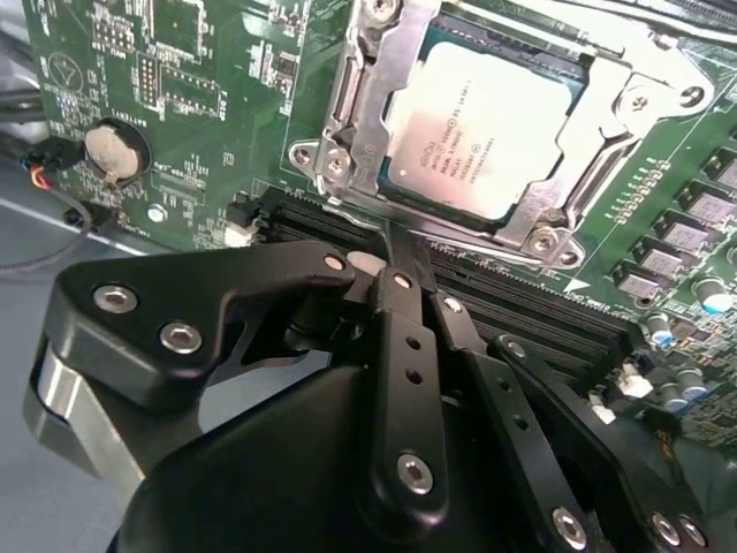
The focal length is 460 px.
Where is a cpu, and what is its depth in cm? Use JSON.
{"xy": [478, 131], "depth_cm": 12.7}
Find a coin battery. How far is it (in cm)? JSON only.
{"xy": [116, 151], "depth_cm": 16.1}
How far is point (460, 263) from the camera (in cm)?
16.2
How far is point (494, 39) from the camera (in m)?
0.114
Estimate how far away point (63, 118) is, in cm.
16.5
